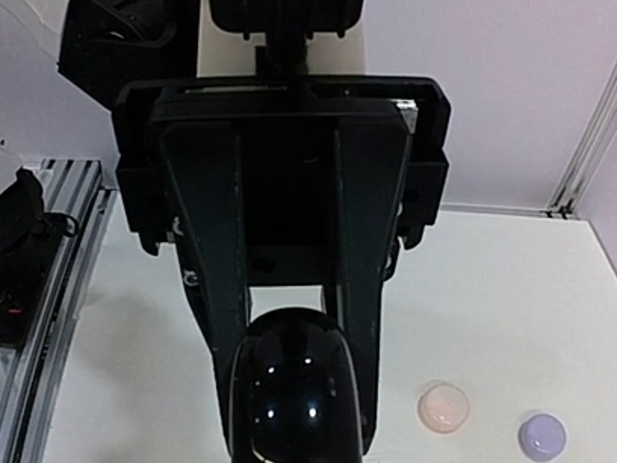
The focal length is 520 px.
farther from camera: the spot at (148, 289) or the spot at (398, 174)?
spot at (148, 289)

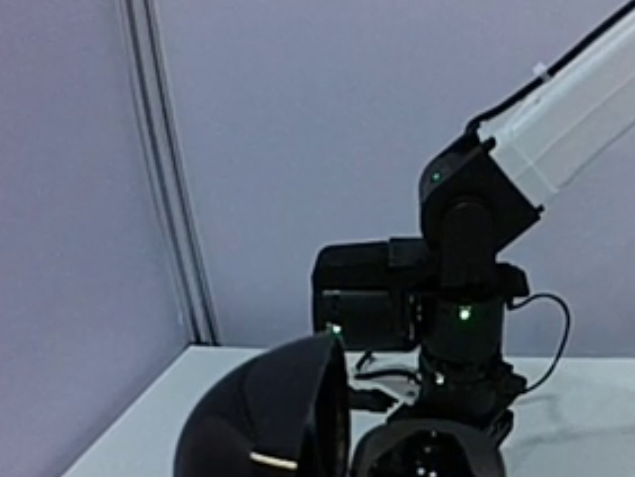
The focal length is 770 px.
farther from camera: the spot at (442, 289) or the spot at (338, 163)?
spot at (338, 163)

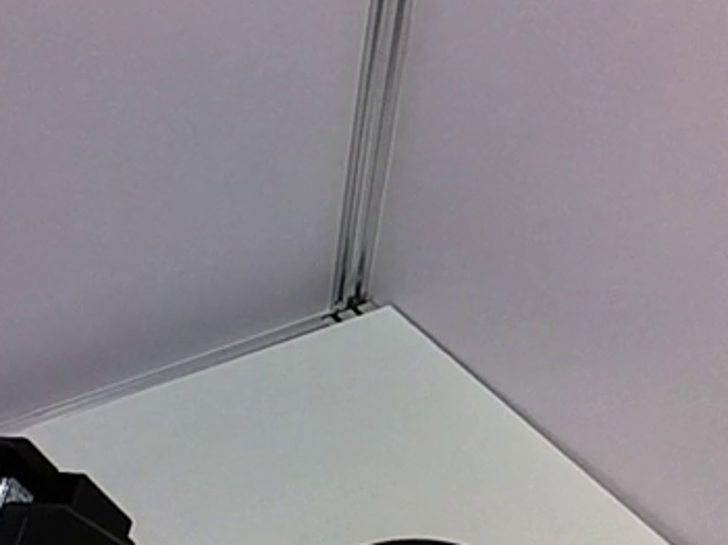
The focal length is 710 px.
farther from camera: the spot at (213, 82) or the spot at (691, 431)?
spot at (213, 82)

